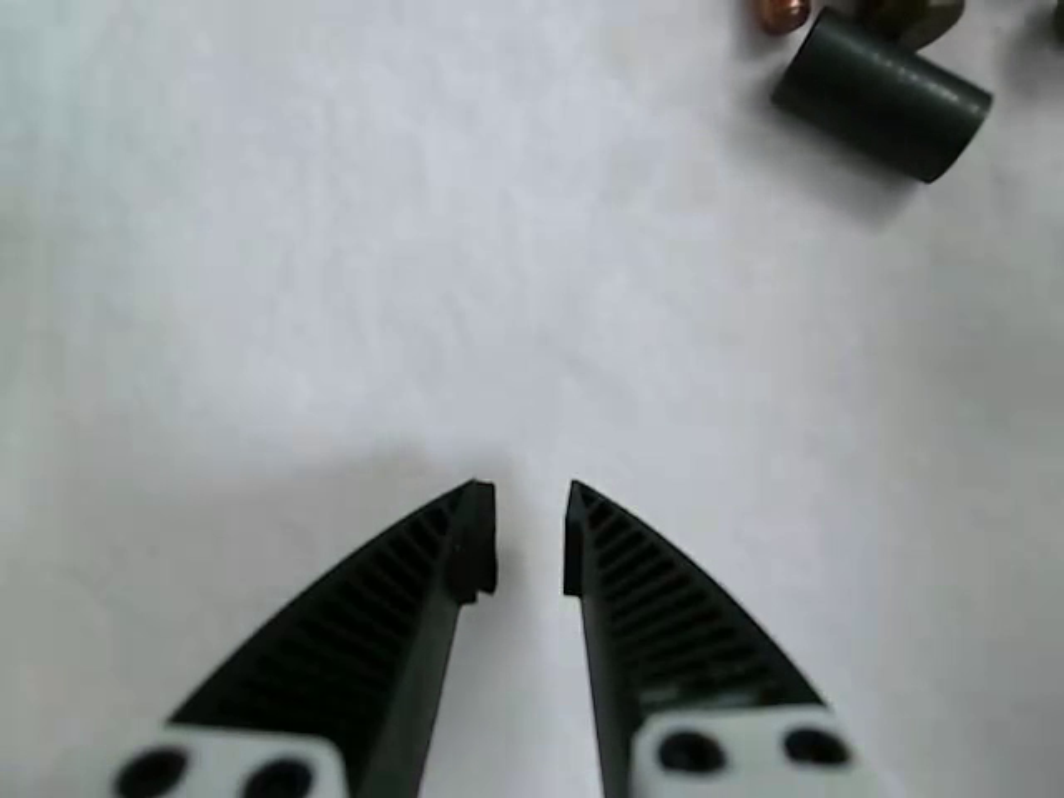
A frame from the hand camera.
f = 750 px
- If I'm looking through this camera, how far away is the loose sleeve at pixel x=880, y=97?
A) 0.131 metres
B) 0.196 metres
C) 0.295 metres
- A
